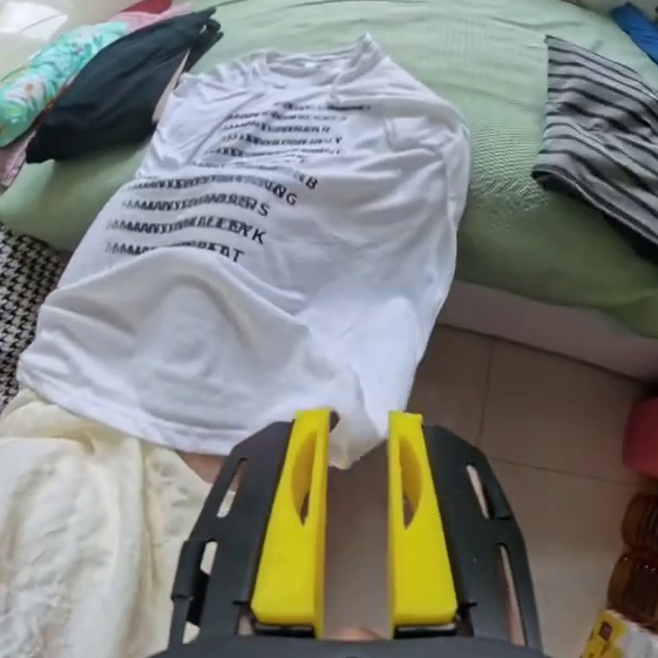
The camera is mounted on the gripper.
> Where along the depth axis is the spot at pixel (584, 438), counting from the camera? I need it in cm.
The spot at pixel (584, 438) lies at roughly 65.8 centimeters from the camera.
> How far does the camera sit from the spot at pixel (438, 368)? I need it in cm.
The distance between the lens and the spot at pixel (438, 368) is 76.8 centimeters.
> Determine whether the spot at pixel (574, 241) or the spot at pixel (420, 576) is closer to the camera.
Between the spot at pixel (574, 241) and the spot at pixel (420, 576), the one closer to the camera is the spot at pixel (420, 576).
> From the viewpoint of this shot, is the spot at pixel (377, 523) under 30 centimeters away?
no
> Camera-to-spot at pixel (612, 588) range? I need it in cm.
From the lens, the spot at pixel (612, 588) is about 47.8 centimeters away.
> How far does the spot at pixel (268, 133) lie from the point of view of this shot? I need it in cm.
The distance between the camera and the spot at pixel (268, 133) comes out to 43.5 centimeters.
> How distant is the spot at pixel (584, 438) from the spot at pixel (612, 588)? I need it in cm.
Measured point to point, the spot at pixel (612, 588) and the spot at pixel (584, 438) are 46.9 centimeters apart.
